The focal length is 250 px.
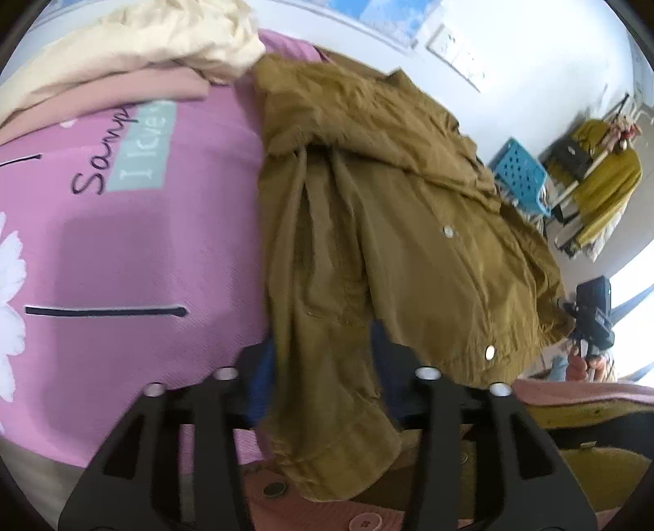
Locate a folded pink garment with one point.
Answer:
[123,94]

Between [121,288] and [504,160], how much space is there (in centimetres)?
111.7

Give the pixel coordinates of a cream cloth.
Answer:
[143, 41]

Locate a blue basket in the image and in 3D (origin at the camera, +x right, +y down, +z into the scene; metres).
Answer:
(523,176), at (0.726, -0.326, 0.688)

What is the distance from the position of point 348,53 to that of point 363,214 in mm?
457

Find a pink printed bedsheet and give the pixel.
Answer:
(143, 253)

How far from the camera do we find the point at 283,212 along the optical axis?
0.156 m

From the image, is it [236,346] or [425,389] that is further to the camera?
[236,346]

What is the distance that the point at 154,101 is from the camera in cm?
17.5

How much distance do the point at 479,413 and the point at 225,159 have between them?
0.753 feet

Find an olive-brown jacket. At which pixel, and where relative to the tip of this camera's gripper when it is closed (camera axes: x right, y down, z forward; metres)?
(409, 229), offset (0.065, -0.063, 0.064)

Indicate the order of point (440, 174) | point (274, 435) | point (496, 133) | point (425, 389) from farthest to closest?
point (496, 133) → point (440, 174) → point (274, 435) → point (425, 389)

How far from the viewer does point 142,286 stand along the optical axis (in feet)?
0.400

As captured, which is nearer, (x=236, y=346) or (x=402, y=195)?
(x=236, y=346)

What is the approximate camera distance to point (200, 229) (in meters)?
0.153

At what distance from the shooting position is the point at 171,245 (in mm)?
140

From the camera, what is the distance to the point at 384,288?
15.5 centimetres

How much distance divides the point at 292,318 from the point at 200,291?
59 mm

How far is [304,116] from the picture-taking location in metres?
0.190

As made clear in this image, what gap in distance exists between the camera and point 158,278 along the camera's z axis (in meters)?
0.128

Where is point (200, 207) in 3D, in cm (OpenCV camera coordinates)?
(-9.0, -4.0, 16.0)

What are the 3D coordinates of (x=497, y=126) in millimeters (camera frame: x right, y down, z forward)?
(588, -481, 636)

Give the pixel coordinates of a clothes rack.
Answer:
[605,184]
